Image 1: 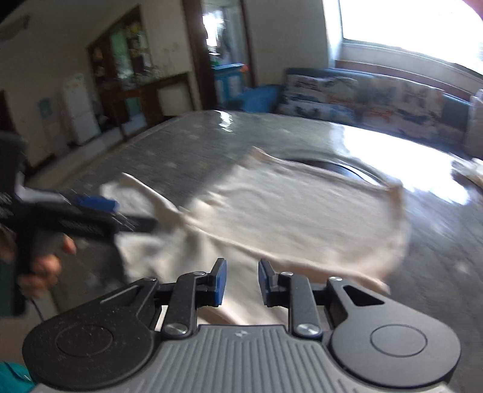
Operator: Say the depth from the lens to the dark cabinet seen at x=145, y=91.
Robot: 2.18 m
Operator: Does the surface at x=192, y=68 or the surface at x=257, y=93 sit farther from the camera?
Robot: The surface at x=192, y=68
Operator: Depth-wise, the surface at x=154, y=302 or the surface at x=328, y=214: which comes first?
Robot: The surface at x=154, y=302
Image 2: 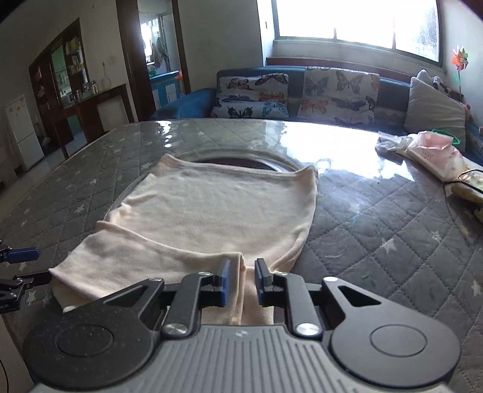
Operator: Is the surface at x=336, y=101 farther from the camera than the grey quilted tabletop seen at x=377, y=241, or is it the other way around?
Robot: The surface at x=336, y=101
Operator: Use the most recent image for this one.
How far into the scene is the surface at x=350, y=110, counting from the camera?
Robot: 1.42 m
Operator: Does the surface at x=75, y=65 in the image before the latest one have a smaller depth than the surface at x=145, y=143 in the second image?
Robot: No
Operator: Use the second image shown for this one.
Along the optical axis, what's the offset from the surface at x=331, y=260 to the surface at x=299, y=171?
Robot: 0.12 m
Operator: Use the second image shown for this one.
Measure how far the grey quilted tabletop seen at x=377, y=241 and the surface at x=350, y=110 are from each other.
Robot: 1.57 m
